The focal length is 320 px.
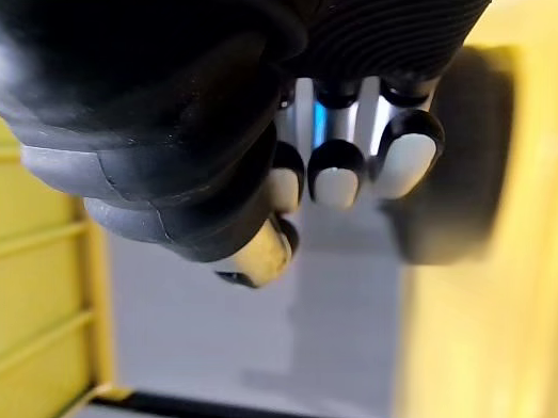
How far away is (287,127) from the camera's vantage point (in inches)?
5.29

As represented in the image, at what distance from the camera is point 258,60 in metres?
0.064

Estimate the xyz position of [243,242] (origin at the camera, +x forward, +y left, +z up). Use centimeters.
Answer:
(9.7, 1.1, -1.0)

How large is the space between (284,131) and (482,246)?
0.384 ft

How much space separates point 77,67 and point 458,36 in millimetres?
96

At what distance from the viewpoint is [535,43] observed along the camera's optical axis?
0.316 feet

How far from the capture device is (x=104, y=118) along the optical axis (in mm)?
53

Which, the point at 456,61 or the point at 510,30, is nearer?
the point at 510,30

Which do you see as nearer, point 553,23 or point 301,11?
point 301,11

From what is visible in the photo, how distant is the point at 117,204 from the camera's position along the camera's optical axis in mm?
72

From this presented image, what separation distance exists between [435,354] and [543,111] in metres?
0.144

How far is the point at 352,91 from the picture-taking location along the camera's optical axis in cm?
12.1

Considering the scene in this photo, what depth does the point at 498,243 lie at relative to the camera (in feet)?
0.500

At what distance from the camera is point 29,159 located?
68 millimetres

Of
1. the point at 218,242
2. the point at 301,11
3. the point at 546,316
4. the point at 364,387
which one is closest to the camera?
the point at 301,11

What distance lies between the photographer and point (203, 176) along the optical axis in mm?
63

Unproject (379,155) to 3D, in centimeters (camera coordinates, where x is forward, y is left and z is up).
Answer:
(13.4, -4.2, 2.3)

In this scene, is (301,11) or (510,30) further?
(510,30)

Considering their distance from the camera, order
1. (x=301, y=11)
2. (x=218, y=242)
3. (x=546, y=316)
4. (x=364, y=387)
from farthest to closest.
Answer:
(x=364, y=387)
(x=546, y=316)
(x=218, y=242)
(x=301, y=11)

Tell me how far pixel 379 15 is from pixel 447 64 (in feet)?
0.138

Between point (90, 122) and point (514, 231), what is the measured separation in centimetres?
16.7

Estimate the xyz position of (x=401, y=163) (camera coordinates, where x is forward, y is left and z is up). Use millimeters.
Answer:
(129, -50, 18)

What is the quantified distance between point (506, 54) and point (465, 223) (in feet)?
0.294
